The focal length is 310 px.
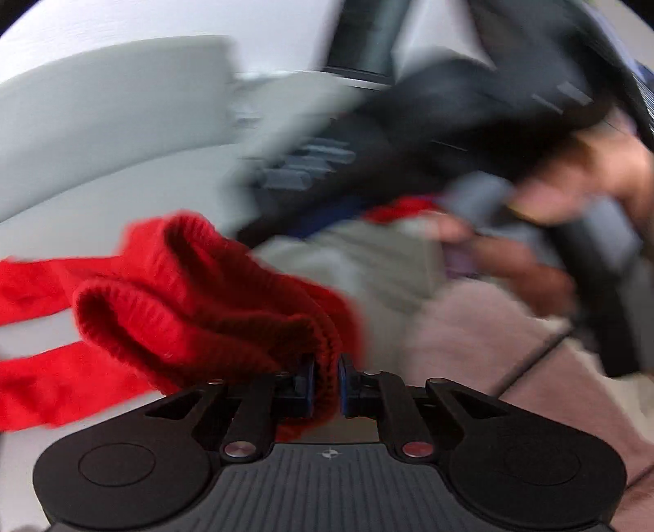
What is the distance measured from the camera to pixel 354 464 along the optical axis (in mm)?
54

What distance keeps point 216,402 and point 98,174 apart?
0.59 meters

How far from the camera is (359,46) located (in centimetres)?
96.7

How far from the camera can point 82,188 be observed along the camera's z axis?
398 mm

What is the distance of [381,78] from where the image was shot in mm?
1071

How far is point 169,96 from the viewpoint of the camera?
1.462 ft

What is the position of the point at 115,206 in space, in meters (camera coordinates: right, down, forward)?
(-0.345, -0.128, 0.388)

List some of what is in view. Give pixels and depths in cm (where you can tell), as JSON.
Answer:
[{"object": "red knit garment", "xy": [184, 295]}, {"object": "grey sofa", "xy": [102, 143], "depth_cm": 40.0}]

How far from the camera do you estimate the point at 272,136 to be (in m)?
0.51

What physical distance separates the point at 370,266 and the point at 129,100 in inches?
21.03

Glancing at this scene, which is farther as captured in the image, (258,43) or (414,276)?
(258,43)

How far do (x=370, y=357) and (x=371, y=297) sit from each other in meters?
0.09

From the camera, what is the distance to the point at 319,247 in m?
0.42

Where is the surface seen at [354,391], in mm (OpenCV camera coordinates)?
(8, 35, 95)

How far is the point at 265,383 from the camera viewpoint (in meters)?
0.09

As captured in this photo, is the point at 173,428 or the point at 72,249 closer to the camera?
the point at 173,428

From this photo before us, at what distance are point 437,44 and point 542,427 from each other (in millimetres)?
1414

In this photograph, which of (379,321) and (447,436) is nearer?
(447,436)
